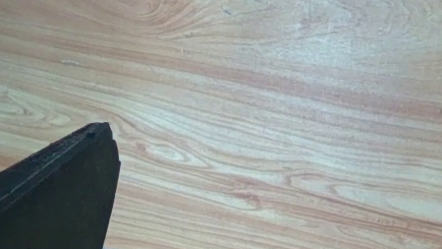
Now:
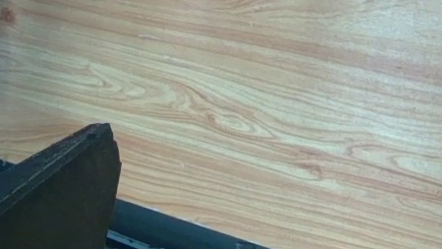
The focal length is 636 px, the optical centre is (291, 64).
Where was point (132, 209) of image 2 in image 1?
hidden
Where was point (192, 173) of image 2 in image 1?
[123, 204]
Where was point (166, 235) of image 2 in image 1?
out of view
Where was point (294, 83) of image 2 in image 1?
[228, 111]
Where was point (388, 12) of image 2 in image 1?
[325, 39]
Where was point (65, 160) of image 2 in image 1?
on the gripper
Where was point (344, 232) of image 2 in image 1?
out of view
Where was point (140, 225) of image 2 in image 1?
out of view
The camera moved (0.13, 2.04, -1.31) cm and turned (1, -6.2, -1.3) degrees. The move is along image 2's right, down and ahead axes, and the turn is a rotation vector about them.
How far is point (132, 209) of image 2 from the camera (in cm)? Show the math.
In image 1: hidden, so can't triangulate
Depth by eye ~ 45.3 cm
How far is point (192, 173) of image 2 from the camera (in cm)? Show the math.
In image 1: (123, 204)
Lens distortion: small
Without the rotation = (123, 204) rotated by (-1, 6.2, 1.3) degrees = (191, 209)
Shift in y = 209 - 173 = 36 px
Pixels from centre = 209 - 64 = 145 px
Depth = (focal length * move down - pixels from centre * move ahead) / shift = (636 * 2.04 - 145 * (-1.31)) / 36 = (1297.44 - (-189.95)) / 36 = 1487.39 / 36 = 41.3 cm
